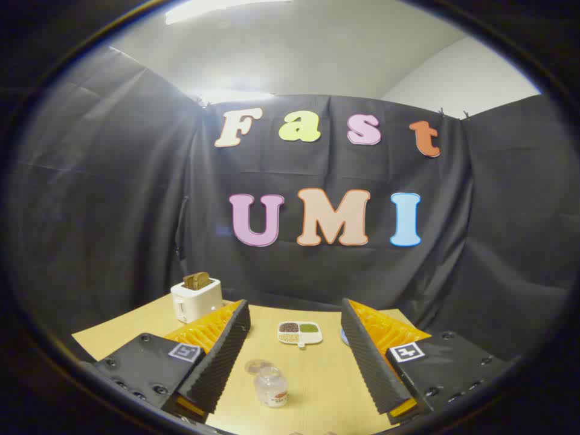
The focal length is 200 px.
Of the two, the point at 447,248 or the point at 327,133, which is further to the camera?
the point at 327,133

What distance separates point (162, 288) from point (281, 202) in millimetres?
905

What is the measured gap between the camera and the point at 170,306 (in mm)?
689

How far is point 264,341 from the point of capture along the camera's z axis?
1.709ft

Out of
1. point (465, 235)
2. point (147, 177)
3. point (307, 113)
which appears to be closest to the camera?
point (465, 235)

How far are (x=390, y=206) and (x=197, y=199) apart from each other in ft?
3.417

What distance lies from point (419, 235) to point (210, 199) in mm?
1128

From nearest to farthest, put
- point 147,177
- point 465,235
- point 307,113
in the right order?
point 465,235
point 147,177
point 307,113

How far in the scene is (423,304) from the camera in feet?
2.438

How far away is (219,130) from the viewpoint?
3.643ft

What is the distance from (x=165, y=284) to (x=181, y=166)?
0.822 metres

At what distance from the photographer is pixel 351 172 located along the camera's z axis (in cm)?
92.8

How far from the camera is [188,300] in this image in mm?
546

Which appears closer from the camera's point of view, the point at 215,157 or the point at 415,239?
the point at 415,239

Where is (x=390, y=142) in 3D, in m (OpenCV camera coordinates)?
(0.538, -0.475, 0.910)

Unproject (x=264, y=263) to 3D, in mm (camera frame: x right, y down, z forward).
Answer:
(-130, 263, 960)

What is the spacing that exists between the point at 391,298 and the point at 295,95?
4.813 ft

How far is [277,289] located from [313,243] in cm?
32.8

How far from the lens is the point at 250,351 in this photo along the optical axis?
45.7 cm

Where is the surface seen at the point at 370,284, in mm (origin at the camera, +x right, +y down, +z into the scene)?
(378, 367, 838)

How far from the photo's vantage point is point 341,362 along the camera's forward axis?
403mm

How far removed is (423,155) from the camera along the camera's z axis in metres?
0.862

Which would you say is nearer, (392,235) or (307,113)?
(392,235)
